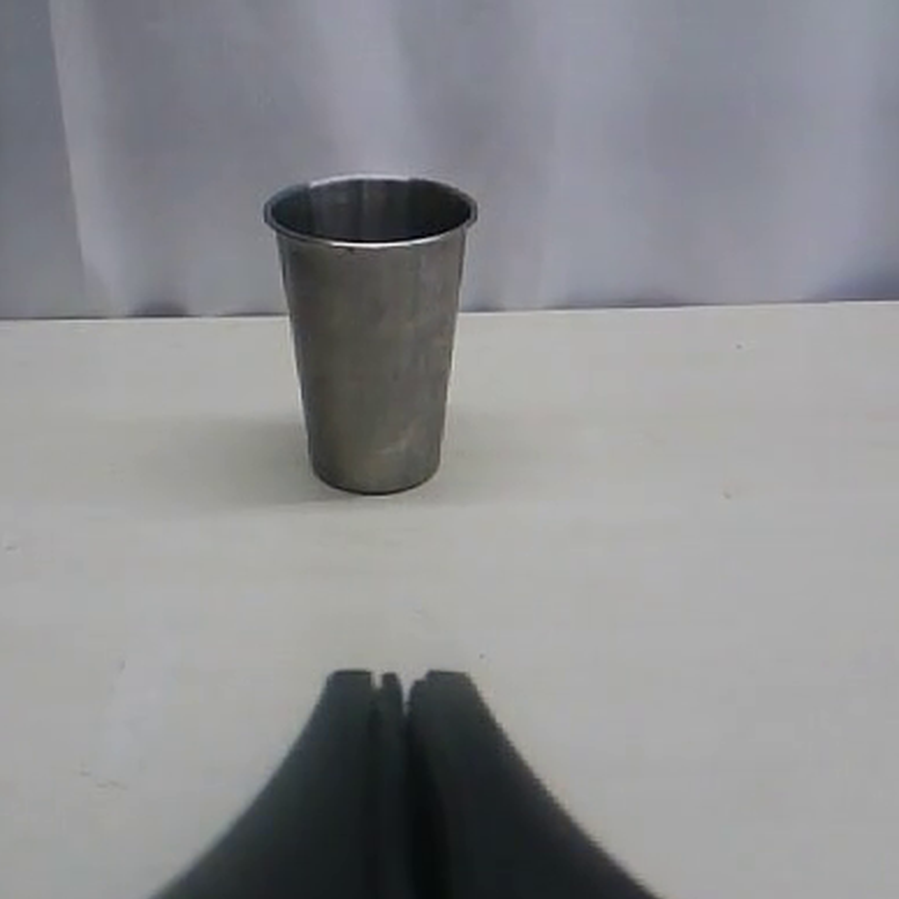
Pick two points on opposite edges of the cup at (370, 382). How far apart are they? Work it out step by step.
Actual span ≈ 14.5 cm
Opposite edges: (370, 179), (370, 494)
Apparent span = 494 − 179 = 315 px
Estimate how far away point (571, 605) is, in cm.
44.9
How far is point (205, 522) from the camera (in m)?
0.500
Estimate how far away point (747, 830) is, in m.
0.353
